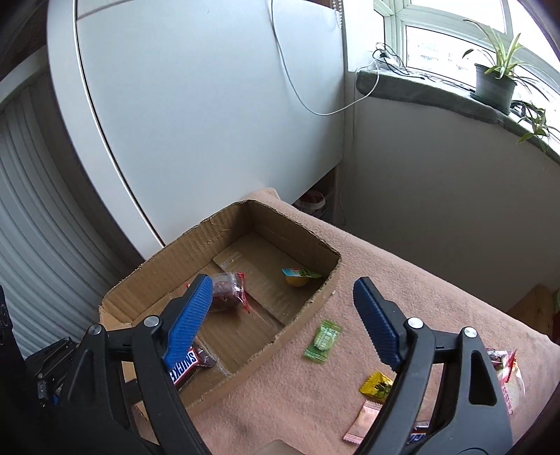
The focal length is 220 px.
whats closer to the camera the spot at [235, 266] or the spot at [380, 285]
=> the spot at [380, 285]
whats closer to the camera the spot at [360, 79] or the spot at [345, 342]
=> the spot at [345, 342]
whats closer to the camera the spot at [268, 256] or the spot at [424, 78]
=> the spot at [268, 256]
